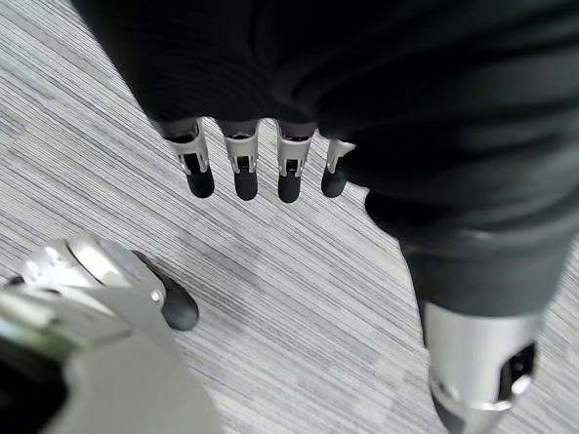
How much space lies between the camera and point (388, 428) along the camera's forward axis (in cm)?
63.8

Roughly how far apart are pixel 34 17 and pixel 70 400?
0.735 m

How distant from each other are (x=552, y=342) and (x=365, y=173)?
1013 mm

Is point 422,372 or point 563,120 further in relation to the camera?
point 422,372

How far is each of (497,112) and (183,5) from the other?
6.1cm

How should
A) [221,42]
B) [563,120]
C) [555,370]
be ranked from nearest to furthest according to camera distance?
1. [563,120]
2. [221,42]
3. [555,370]

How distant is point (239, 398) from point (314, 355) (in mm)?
173

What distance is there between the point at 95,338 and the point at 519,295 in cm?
18.7

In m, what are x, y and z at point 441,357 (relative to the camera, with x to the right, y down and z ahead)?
(0.044, 0.041, 0.086)

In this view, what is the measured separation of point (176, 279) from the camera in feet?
1.924

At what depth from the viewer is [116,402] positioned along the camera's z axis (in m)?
0.143

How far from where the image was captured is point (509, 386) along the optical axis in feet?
0.263

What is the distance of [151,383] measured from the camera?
0.577ft

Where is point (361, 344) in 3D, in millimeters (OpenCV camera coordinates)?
(158, 281, 649)

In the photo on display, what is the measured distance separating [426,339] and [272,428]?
2.087ft

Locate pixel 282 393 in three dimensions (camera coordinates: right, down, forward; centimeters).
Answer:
(-1.4, 36.2, 60.0)

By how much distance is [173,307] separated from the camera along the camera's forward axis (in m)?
0.519

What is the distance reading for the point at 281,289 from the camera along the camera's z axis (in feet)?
2.062

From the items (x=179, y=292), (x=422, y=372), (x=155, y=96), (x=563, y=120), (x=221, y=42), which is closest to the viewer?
(x=563, y=120)

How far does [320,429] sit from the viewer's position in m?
0.606

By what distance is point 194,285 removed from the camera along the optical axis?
1.944 ft

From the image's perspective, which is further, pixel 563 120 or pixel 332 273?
pixel 332 273
